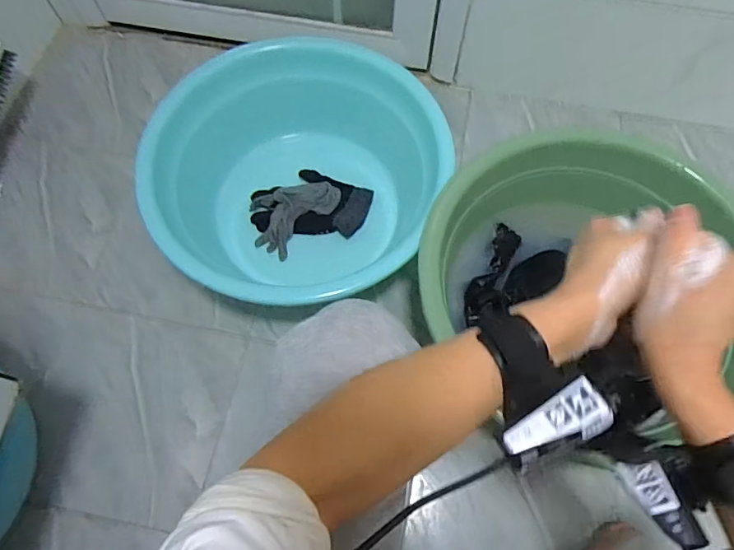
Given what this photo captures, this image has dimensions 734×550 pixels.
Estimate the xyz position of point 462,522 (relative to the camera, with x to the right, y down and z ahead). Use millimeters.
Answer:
(141, 362, 727)

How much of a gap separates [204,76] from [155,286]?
36.1 centimetres

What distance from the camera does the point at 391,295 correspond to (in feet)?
2.784

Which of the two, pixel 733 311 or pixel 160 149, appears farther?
pixel 160 149

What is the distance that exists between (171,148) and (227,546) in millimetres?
691

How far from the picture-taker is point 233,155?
87.4 cm

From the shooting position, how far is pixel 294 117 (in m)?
0.918

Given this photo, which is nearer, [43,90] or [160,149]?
[160,149]

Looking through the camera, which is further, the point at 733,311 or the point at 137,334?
the point at 137,334

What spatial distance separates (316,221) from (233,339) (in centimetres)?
25.3

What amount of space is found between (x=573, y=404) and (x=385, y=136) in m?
0.694

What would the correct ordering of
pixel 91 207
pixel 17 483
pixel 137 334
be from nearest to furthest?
pixel 17 483 < pixel 137 334 < pixel 91 207

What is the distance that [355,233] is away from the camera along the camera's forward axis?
3.023 ft

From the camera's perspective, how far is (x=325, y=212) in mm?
900

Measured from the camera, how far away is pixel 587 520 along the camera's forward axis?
732 millimetres

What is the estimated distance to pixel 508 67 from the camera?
98.7 centimetres

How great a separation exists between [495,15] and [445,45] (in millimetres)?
110

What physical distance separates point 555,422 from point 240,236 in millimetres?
711

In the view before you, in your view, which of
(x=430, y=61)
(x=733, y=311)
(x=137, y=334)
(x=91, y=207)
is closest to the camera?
(x=733, y=311)

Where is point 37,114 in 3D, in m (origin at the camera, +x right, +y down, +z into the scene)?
(-0.666, -0.324, 1.003)

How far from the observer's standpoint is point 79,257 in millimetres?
878

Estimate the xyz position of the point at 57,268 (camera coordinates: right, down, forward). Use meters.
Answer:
(-0.545, -0.011, 0.872)

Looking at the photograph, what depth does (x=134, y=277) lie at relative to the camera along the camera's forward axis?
872 mm
